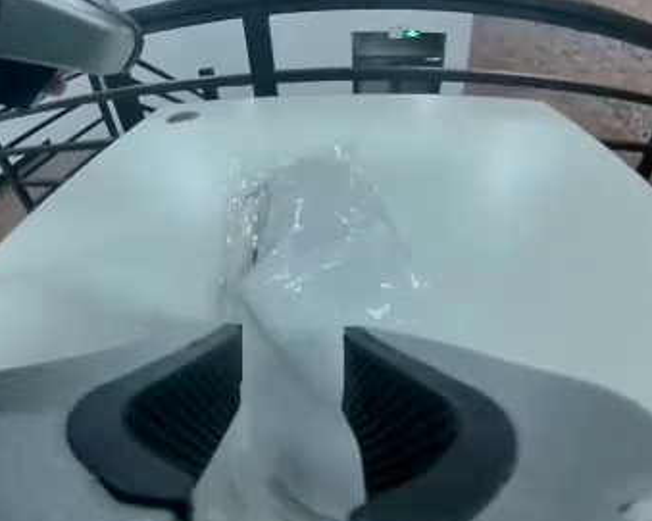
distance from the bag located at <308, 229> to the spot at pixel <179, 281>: 116 millimeters.
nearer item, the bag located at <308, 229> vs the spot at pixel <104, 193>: The bag located at <308, 229>.
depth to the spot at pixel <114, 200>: 282 millimeters.
